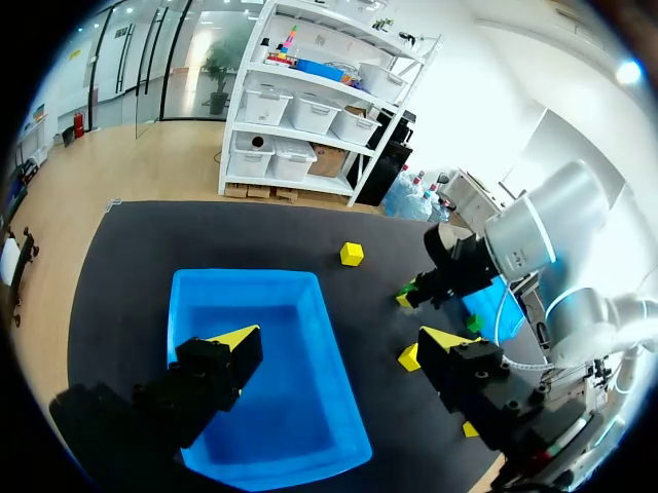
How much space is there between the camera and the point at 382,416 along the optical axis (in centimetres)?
22.7

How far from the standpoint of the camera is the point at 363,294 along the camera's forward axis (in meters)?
0.363

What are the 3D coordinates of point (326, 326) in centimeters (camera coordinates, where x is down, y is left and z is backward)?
(8.1, 1.3, -22.3)

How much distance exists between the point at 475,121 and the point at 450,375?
3.192m

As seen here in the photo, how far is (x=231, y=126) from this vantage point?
1.054 m

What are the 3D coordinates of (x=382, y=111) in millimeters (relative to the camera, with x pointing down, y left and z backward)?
(-1164, -367, -1509)

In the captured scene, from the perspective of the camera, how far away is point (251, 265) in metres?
0.313

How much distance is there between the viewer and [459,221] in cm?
287.6

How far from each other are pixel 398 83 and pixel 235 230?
4.856 feet

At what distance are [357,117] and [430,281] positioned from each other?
1.364 meters

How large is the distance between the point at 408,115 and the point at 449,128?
3.519 ft

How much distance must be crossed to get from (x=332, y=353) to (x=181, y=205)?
14.24 inches

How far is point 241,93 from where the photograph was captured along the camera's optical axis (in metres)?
0.922

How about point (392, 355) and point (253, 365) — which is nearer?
point (253, 365)

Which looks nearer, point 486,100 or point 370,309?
point 370,309

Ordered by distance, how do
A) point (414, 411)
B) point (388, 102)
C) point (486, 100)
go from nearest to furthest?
point (414, 411) < point (388, 102) < point (486, 100)

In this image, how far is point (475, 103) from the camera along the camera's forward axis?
6.074 ft

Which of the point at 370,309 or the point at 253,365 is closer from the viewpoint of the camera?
the point at 253,365

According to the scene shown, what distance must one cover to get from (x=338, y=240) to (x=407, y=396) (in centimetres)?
31.1

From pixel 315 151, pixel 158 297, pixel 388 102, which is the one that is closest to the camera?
pixel 158 297

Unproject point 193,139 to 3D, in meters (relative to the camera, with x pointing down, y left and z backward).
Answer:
(-1.218, 1.578, -1.730)

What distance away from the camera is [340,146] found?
1.409 m

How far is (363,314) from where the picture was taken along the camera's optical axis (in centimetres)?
33.4
